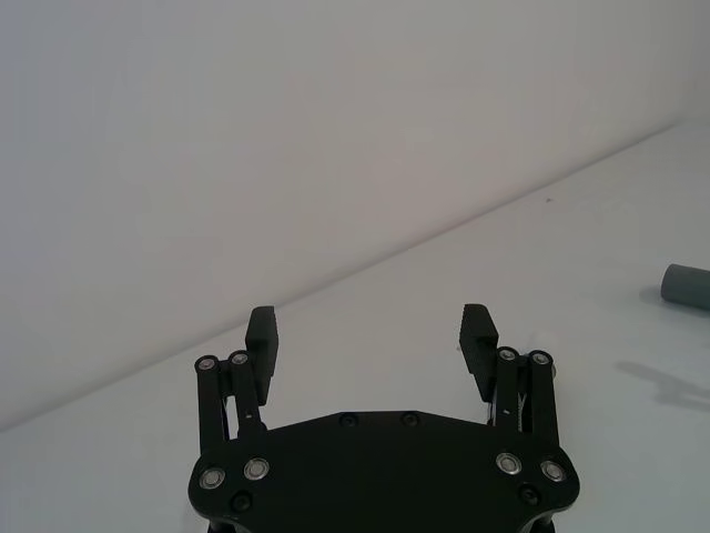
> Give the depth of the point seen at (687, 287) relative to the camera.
Close to 329 millimeters.
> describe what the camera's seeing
A black two-finger gripper is open over a plain white surface next to a white wall, with part of a grey cylinder showing at the right edge.
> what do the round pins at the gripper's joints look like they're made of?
Metal, by the look of it
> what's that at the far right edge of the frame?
It's a grey cylindrical object, partly cut off by the frame.
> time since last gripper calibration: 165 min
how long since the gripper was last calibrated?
165 min
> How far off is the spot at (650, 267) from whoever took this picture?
About 411 millimeters.
